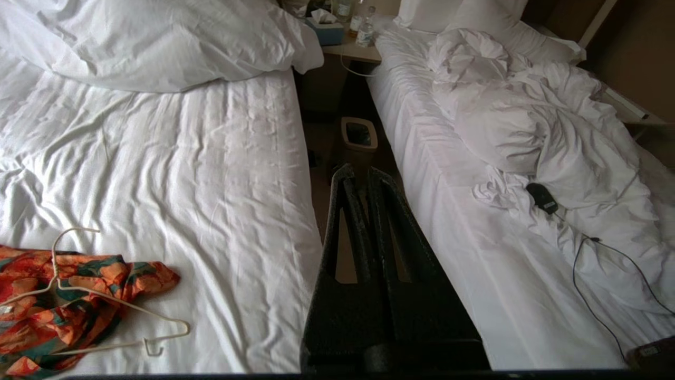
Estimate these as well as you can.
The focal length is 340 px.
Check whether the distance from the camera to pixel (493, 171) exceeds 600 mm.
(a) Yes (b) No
(a)
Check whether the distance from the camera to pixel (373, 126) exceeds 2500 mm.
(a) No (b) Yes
(a)
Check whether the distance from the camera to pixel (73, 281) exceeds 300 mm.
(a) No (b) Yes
(b)
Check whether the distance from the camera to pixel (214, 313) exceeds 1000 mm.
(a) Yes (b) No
(b)
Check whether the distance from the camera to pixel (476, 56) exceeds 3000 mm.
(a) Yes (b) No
(b)
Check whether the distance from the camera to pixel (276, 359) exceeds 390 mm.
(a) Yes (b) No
(a)
